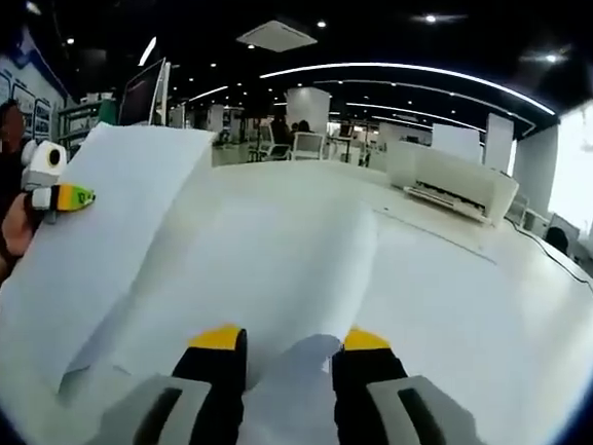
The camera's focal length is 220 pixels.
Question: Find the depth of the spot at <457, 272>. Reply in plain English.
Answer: Seen from the camera, the spot at <457, 272> lies at a depth of 205 mm.

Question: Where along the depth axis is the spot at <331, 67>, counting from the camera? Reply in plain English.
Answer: The camera depth at the spot at <331, 67> is 3660 mm.

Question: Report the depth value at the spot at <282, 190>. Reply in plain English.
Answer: In this image, the depth of the spot at <282, 190> is roughly 433 mm.

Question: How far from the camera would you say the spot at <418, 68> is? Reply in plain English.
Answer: In camera coordinates, the spot at <418, 68> has a depth of 2584 mm.

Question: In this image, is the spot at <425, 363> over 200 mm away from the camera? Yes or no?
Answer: no

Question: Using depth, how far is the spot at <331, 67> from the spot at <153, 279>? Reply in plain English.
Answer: Measured in 3D, the distance from the spot at <331, 67> to the spot at <153, 279> is 4901 mm.

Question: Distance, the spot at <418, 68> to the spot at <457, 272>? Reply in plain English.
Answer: The distance separating the spot at <418, 68> and the spot at <457, 272> is roughly 4109 mm.

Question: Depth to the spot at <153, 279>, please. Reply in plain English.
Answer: The z-distance from the camera to the spot at <153, 279> is 152 mm.

